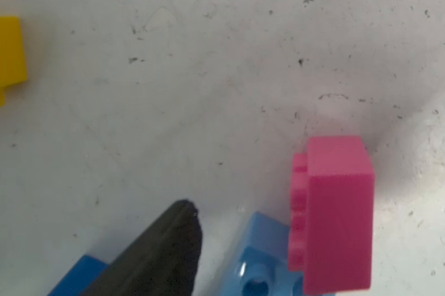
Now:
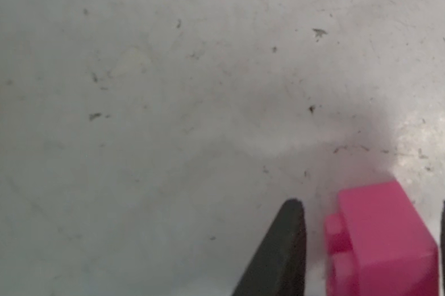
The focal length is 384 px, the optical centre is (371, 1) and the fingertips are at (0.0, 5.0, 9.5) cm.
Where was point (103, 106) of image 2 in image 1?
[139, 52]
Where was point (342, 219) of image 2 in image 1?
[306, 151]
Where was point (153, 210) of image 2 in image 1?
[175, 137]
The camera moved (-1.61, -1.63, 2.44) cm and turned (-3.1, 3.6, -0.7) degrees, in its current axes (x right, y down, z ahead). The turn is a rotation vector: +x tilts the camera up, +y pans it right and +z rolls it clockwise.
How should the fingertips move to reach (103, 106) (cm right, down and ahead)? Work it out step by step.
In image 1: (139, 52)
Lens distortion: small
With the camera's turn undone = (139, 52) rotated by (3.1, -3.6, 0.7) degrees = (106, 30)
Shift in y = 30 - 106 = -76 px
Pixels from centre = 30 - 1 = 29 px
Depth = (focal length * move down - pixels from centre * move ahead) / shift = (384 * (-1.63) - 29 * 2.44) / (-76) = (-625.92 - 70.76) / (-76) = -696.68 / (-76) = 9.2 cm
Right of the camera = (x - centre x) * depth / focal length = (103 - 371) * 9.2 / 384 = -6.4 cm
Down from the camera = (y - centre y) * depth / focal length = (106 - 1) * 9.2 / 384 = 2.5 cm
Offset = (right, down, depth) - fingertips = (-6.4, 2.5, 9.2) - (0.0, 5.0, 9.5) = (-6.4, -2.5, -0.3) cm
Is that point where the fingertips would close? no
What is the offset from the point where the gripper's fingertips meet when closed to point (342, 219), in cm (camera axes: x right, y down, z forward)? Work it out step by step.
In image 1: (306, 151)
Lens distortion: small
With the camera's turn undone = (306, 151) rotated by (3.1, -3.6, 0.7) degrees = (281, 128)
Shift in y = 128 - 219 = -91 px
Pixels from centre = 128 - 1 = 127 px
Depth = (focal length * move down - pixels from centre * move ahead) / shift = (384 * (-1.63) - 127 * 2.44) / (-91) = (-625.92 - 309.88) / (-91) = -935.8 / (-91) = 10.3 cm
Right of the camera: about -0.8 cm
Down from the camera: about 5.5 cm
Offset = (right, down, depth) - fingertips = (-0.8, 5.5, 10.3) - (0.0, 5.0, 9.5) = (-0.8, 0.5, 0.8) cm
Is that point where the fingertips would close? yes
